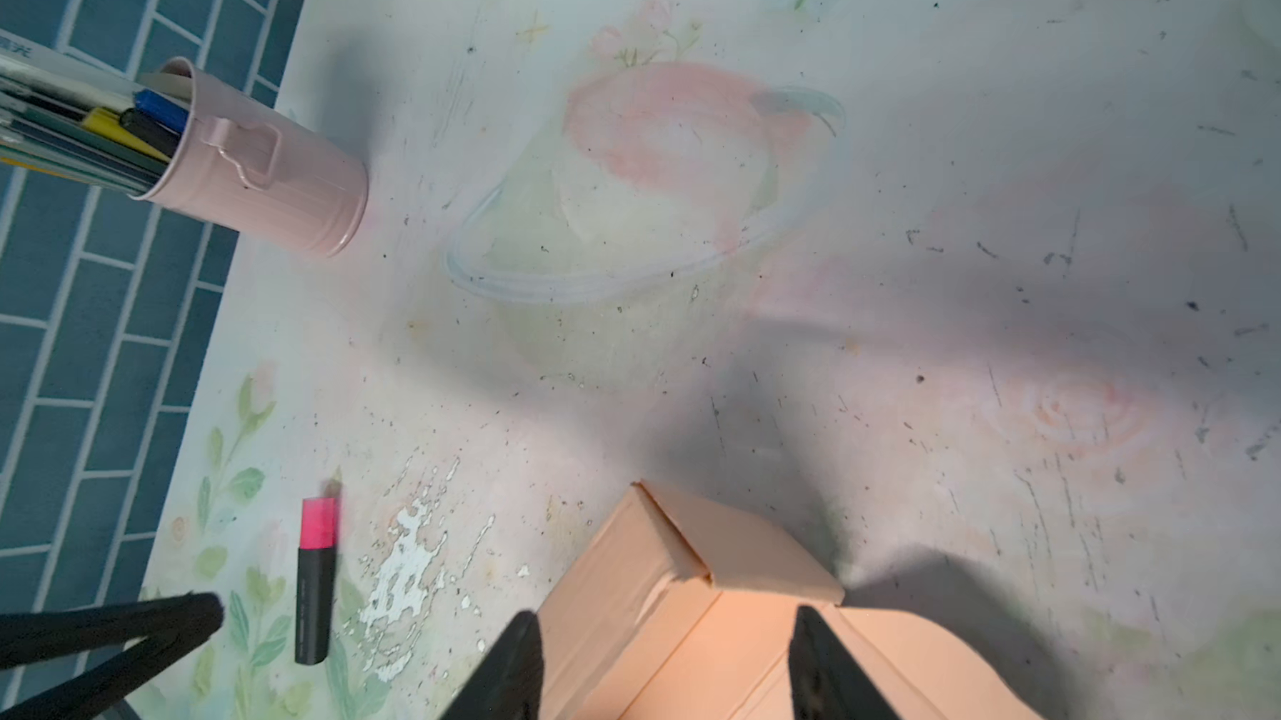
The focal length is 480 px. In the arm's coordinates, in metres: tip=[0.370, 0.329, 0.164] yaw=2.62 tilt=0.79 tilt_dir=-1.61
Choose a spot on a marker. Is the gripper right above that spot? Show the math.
Marker: at (319, 508)
Going straight down, the gripper lands at: (785, 540)
Error right in the picture ≈ -0.336 m
Error up in the picture ≈ -0.001 m
Picture right, in the arm's axes = (cos(yaw), sin(yaw)) = (cos(2.62), sin(2.62)) = (-0.867, 0.498)
Picture up, in the arm's axes = (-sin(yaw), cos(yaw)) = (-0.498, -0.867)
Move = error right × picture right + error up × picture up = -0.336 × (-0.867, 0.498) + (-0.001) × (-0.498, -0.867) = (0.292, -0.166) m
Target = tip + move = (0.370, 0.329) + (0.292, -0.166) = (0.662, 0.163) m
Distance to move = √(0.292² + (-0.166)²) = 0.336 m
Lined up (within 0.02 m)? 0.336 ≥ 0.02, so no
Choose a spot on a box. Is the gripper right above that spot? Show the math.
Box: at (696, 693)
Going straight down, the gripper lands at: (785, 540)
Error right in the picture ≈ -0.048 m
Error up in the picture ≈ -0.069 m
Picture right, in the arm's axes = (cos(yaw), sin(yaw)) = (cos(2.62), sin(2.62)) = (-0.867, 0.498)
Picture up, in the arm's axes = (-sin(yaw), cos(yaw)) = (-0.498, -0.867)
Move = error right × picture right + error up × picture up = -0.048 × (-0.867, 0.498) + (-0.069) × (-0.498, -0.867) = (0.076, 0.036) m
Target = tip + move = (0.370, 0.329) + (0.076, 0.036) = (0.446, 0.365) m
Distance to move = √(0.076² + 0.036²) = 0.084 m
Lined up (within 0.02 m)? 0.084 ≥ 0.02, so no
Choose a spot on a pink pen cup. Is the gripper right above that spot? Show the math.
Pink pen cup: at (257, 175)
Going straight down, the gripper lands at: (785, 540)
Error right in the picture ≈ -0.343 m
Error up in the picture ≈ 0.214 m
Picture right, in the arm's axes = (cos(yaw), sin(yaw)) = (cos(2.62), sin(2.62)) = (-0.867, 0.498)
Picture up, in the arm's axes = (-sin(yaw), cos(yaw)) = (-0.498, -0.867)
Move = error right × picture right + error up × picture up = -0.343 × (-0.867, 0.498) + 0.214 × (-0.498, -0.867) = (0.191, -0.356) m
Target = tip + move = (0.370, 0.329) + (0.191, -0.356) = (0.561, -0.027) m
Distance to move = √(0.191² + (-0.356)²) = 0.404 m
Lined up (within 0.02 m)? 0.404 ≥ 0.02, so no
